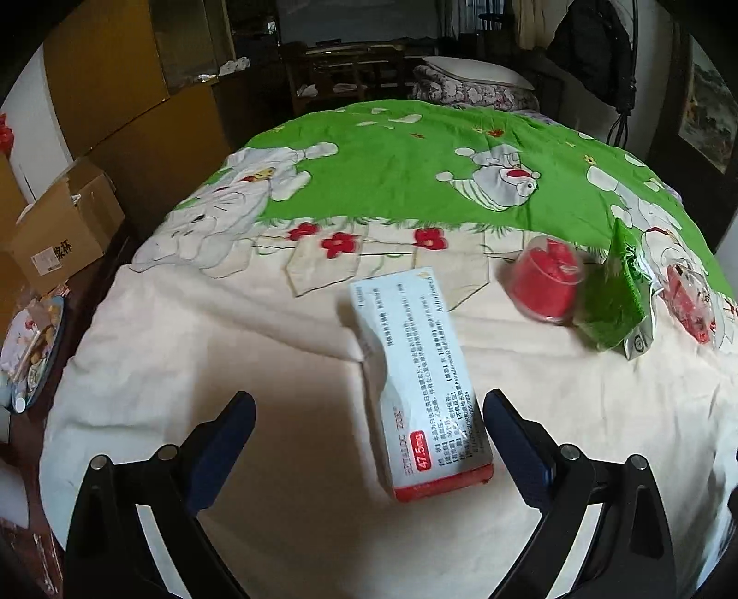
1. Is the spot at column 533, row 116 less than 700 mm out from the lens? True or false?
False
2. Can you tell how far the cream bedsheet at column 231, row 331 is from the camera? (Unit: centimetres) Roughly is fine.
About 17 cm.
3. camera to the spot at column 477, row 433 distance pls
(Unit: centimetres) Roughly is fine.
About 11 cm.
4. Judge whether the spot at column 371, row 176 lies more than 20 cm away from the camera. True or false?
True
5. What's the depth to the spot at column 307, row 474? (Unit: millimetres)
121 mm or so.
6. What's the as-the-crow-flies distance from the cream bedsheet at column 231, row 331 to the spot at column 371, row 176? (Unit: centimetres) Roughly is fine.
Straight line: 20 cm.
